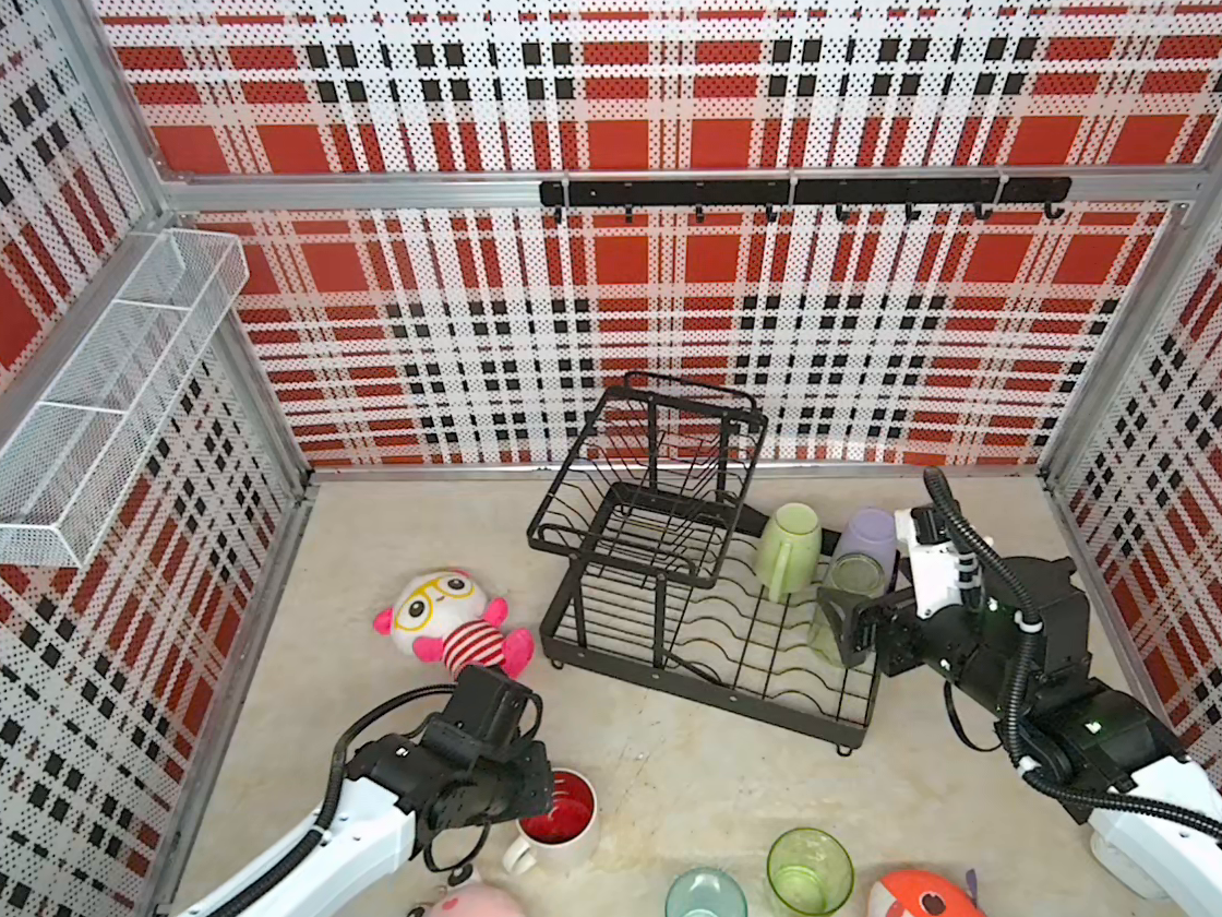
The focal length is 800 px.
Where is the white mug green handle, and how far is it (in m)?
(788, 552), 0.991 m
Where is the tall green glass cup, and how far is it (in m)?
(843, 570), 0.916 m
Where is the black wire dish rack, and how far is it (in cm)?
(663, 583), 81.3 cm
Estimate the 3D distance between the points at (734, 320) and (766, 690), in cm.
50.1
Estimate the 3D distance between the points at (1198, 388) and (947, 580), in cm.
57.0
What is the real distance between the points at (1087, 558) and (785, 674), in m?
0.542
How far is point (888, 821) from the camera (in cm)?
89.2
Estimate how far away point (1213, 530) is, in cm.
93.1
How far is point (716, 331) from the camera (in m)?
1.107
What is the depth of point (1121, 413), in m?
1.113
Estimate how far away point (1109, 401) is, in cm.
111.8
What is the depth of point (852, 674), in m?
0.984
